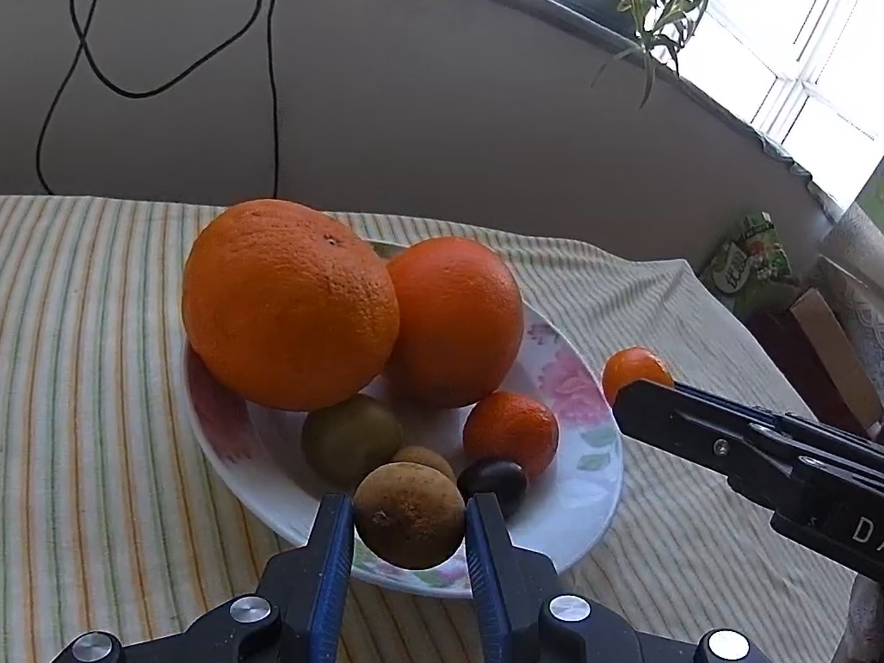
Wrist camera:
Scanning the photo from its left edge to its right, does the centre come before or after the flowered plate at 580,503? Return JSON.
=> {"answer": "before"}
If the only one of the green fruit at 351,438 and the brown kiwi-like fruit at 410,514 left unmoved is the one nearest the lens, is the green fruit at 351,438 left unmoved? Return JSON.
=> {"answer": "no"}
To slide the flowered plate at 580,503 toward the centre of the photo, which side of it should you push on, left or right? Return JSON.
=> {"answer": "right"}
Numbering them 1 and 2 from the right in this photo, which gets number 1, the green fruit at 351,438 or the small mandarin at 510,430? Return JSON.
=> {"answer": "the small mandarin"}
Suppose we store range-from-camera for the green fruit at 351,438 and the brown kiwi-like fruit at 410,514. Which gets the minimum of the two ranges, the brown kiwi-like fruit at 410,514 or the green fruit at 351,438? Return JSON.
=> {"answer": "the brown kiwi-like fruit"}
